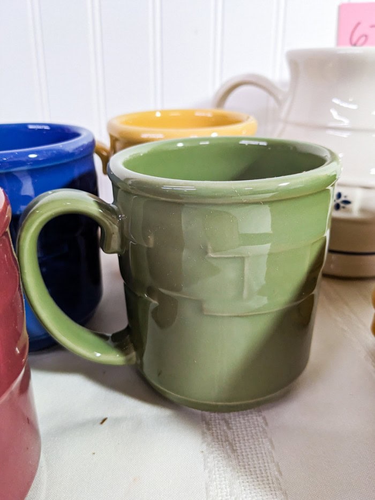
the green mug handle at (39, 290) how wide I'd say 4.2 cm.
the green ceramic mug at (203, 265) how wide I'd say 12.5 cm.
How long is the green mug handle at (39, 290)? 6.9 cm or so.
